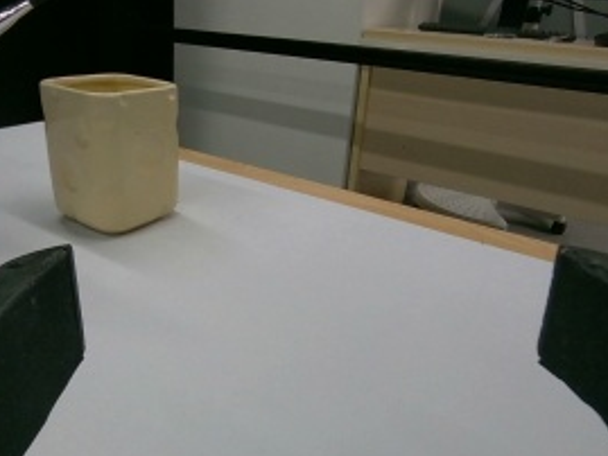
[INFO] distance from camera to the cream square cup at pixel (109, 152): 35 centimeters.
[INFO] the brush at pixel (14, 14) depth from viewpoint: 29 centimeters.
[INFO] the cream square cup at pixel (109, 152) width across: 10 centimeters.
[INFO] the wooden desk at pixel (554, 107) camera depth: 125 centimeters.
